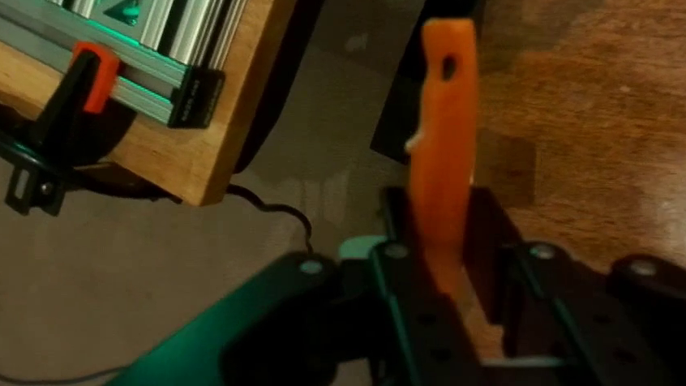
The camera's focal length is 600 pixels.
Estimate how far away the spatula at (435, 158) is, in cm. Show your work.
Physical size ≈ 1.7 cm
Edges: (410, 157), (475, 160)
Size in the image = √((475 − 410)² + (160 − 157)²) = 65 px
Distance from the camera = focal length × physical size ÷ size in the image = 600 × 1.7 ÷ 65 = 15.7 cm
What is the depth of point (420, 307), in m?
0.10
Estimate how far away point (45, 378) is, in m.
1.46
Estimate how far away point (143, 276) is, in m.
1.34
